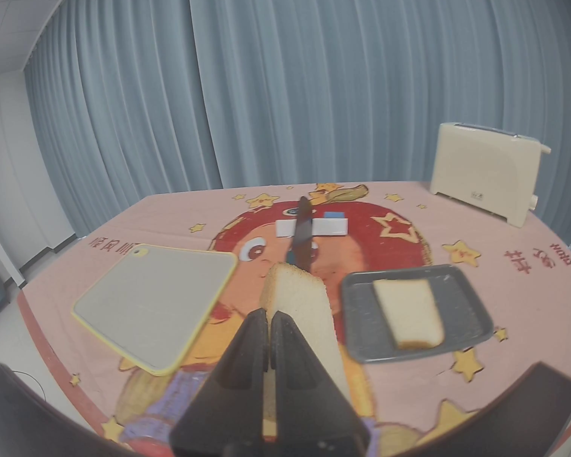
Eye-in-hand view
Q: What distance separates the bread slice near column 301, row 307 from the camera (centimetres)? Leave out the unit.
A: 10.0
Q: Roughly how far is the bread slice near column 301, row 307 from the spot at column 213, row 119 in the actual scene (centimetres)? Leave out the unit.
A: 107.5
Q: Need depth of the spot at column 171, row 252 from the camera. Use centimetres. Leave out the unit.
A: 32.4
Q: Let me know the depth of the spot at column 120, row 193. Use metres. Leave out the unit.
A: 1.395
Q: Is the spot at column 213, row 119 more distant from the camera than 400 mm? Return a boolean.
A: true
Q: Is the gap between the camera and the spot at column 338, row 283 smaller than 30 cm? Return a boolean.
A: true
